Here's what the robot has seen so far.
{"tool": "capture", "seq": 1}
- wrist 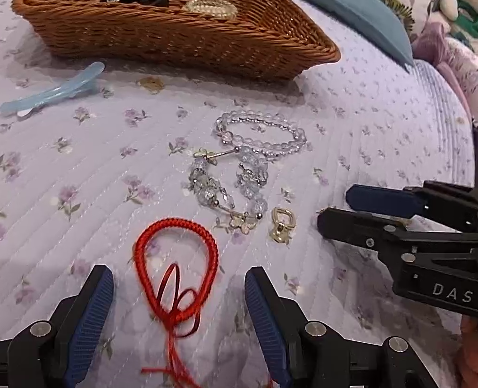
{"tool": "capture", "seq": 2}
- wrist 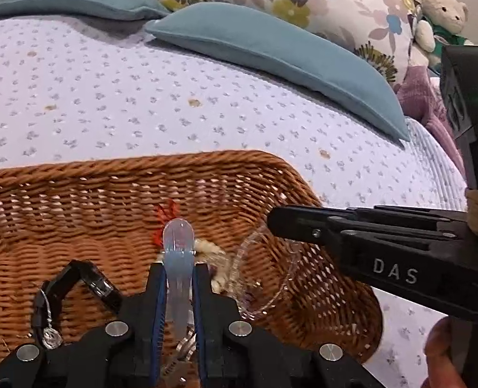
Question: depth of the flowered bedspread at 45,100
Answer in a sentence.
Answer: The camera sees the flowered bedspread at 45,100 at a depth of 342 mm.

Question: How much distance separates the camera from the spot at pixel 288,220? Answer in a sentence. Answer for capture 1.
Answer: Looking through the camera, the spot at pixel 288,220 is about 176 mm away.

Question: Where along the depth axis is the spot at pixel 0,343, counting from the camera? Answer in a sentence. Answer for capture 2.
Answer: The photo places the spot at pixel 0,343 at a depth of 122 mm.

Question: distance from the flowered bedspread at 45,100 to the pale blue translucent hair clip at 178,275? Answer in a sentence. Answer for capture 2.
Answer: The flowered bedspread at 45,100 and the pale blue translucent hair clip at 178,275 are 380 mm apart.

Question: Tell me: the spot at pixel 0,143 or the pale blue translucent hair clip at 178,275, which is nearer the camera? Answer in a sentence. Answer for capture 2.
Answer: Of the spot at pixel 0,143 and the pale blue translucent hair clip at 178,275, the shallower in depth is the pale blue translucent hair clip at 178,275.

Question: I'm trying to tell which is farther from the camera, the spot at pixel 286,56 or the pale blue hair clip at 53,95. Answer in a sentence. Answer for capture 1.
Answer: Of the spot at pixel 286,56 and the pale blue hair clip at 53,95, the one farther from the camera is the spot at pixel 286,56.

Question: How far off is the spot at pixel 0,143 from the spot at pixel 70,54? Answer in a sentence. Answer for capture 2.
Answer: Taking depth into account, the spot at pixel 70,54 and the spot at pixel 0,143 are 304 mm apart.

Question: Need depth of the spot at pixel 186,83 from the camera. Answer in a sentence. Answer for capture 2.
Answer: Looking through the camera, the spot at pixel 186,83 is about 476 mm away.

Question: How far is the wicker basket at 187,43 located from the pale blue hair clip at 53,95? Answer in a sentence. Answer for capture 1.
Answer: From the wicker basket at 187,43 to the pale blue hair clip at 53,95 it is 112 mm.

